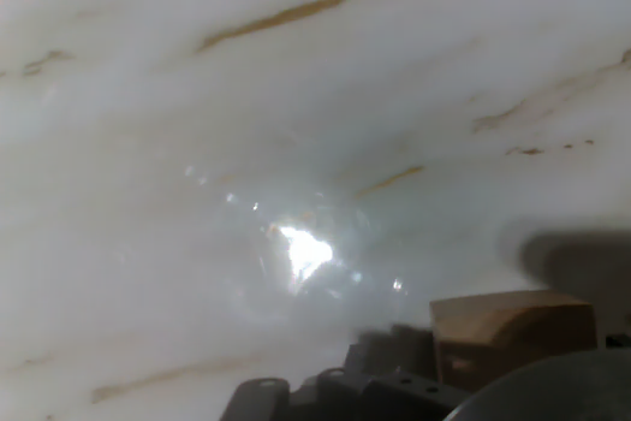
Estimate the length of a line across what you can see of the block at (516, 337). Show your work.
Physical size ≈ 5.9 cm
Edges: (436, 348), (595, 328)
Size in pixels = √((595 − 436)² + (348 − 328)²) = 160 px
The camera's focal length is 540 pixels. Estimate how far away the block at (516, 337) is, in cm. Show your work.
Distance from the camera = focal length × physical size / size in pixels = 540 × 5.9 / 160 = 19.9 cm
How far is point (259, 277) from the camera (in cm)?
26.2
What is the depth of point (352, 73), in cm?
26.8
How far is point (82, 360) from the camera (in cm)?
26.0
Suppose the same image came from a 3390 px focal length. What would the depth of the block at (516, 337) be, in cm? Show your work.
Distance from the camera = focal length × physical size / size in pixels = 3390 × 5.9 / 160 = 125.0 cm
